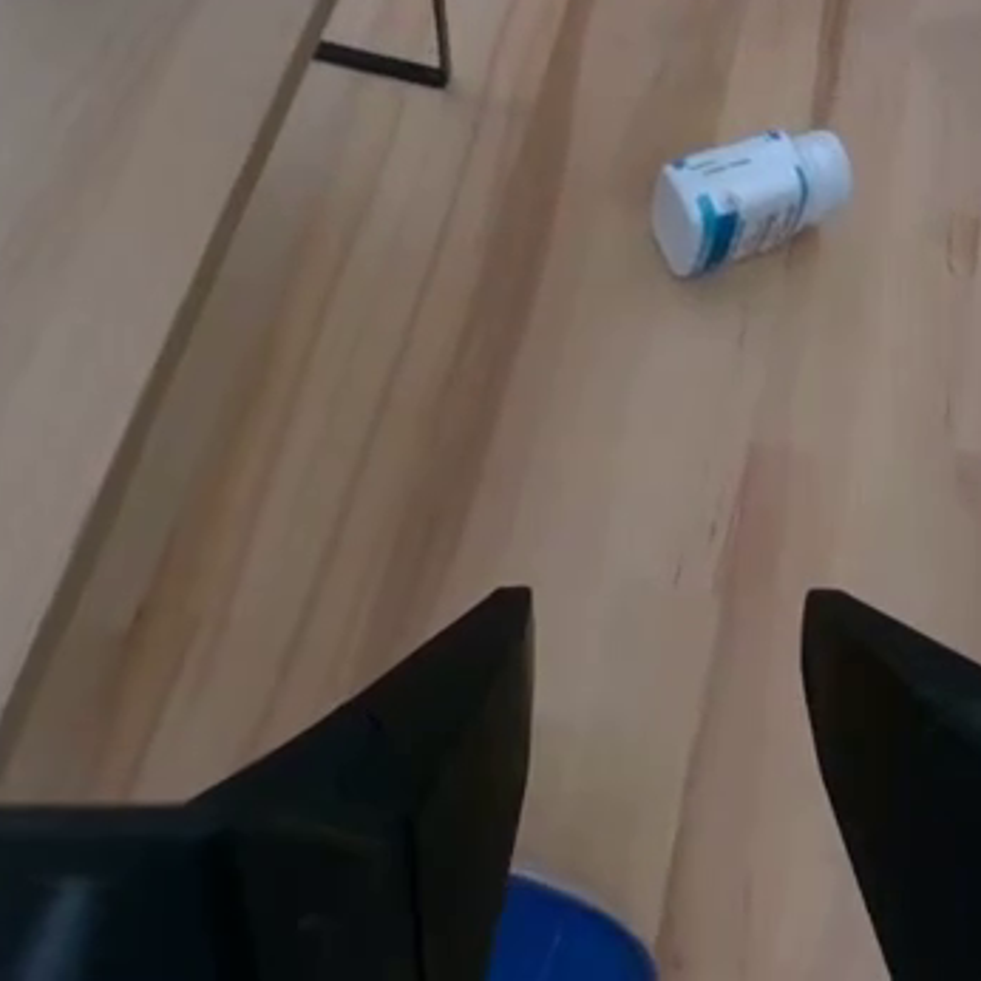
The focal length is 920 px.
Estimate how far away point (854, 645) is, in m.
0.090
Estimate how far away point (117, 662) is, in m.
0.360
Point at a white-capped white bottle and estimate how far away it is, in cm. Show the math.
Position in the image: (747, 191)
Edge pixels: (652, 229), (848, 161)
Apparent span = √((848 - 652)² + (229 - 161)²) = 207 px
Real span ≈ 9.1 cm
Depth = focal length × real span / apparent span = 920 × 9.1 / 207 = 40.4 cm
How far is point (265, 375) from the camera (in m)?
0.402
